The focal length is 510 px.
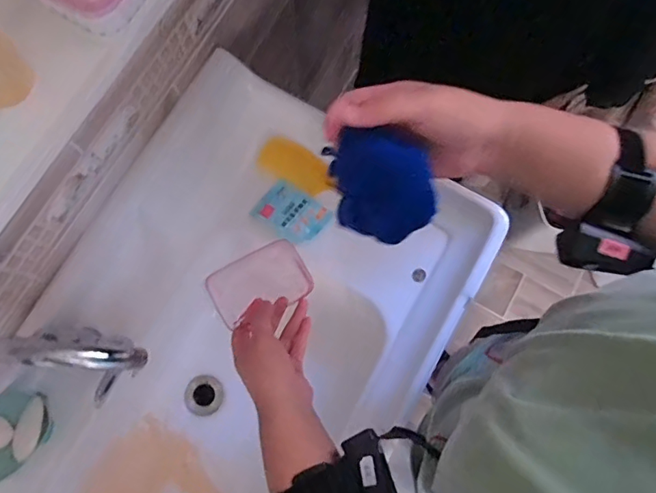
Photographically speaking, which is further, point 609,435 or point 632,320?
point 632,320

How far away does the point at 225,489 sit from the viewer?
2.498 ft

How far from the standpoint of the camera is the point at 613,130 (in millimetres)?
394

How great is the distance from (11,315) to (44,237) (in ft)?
0.324

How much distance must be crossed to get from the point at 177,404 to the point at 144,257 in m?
0.234

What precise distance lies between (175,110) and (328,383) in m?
0.479

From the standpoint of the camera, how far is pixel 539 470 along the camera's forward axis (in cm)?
27.8

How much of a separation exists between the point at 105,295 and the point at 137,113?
0.270 meters

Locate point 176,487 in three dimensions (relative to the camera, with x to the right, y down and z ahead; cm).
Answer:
(-22.3, 35.4, 74.4)

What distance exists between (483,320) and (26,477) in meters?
1.185

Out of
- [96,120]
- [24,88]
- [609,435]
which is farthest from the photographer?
[96,120]

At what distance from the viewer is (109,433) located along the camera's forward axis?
2.420 ft

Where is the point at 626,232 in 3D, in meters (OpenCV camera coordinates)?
(0.236, -0.011, 0.400)

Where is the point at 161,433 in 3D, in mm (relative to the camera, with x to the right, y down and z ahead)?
(-252, 282, 768)

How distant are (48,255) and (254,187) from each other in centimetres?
30.2

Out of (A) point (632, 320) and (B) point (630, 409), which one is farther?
(A) point (632, 320)

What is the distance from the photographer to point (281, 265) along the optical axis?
61.1cm

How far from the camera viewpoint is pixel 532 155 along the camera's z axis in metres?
0.399

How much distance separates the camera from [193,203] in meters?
0.769

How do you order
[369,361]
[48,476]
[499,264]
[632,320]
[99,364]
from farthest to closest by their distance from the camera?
[499,264] > [369,361] > [48,476] > [99,364] > [632,320]

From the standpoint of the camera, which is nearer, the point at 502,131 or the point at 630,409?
the point at 630,409

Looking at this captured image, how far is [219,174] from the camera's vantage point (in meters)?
0.774

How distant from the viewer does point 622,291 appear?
334 mm
